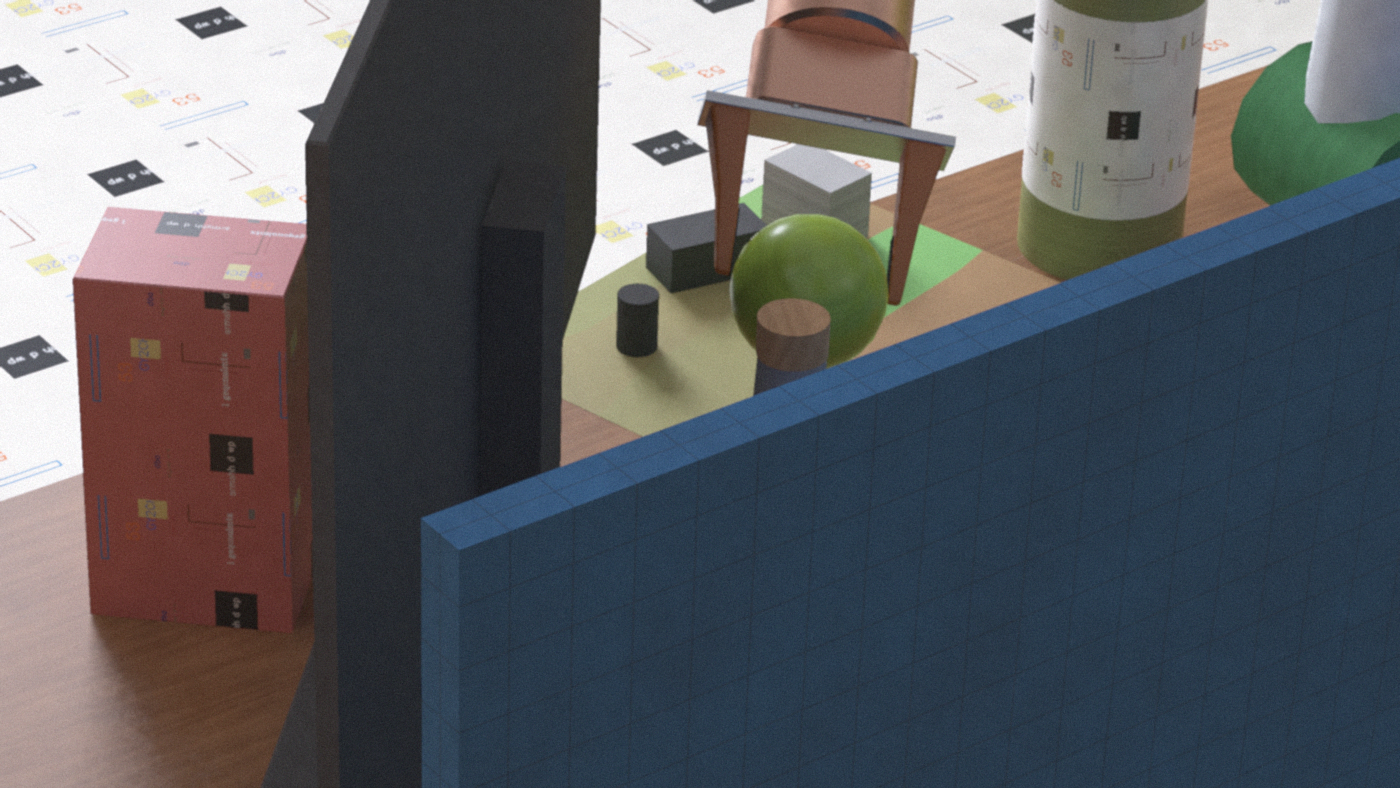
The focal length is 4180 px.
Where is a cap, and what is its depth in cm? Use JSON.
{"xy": [637, 320], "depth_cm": 211.6}
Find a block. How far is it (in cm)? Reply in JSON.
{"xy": [816, 187], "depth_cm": 220.7}
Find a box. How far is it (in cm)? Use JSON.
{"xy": [195, 418], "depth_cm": 185.7}
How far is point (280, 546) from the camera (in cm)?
188.8
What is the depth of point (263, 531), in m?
1.884
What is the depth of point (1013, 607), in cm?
137.9
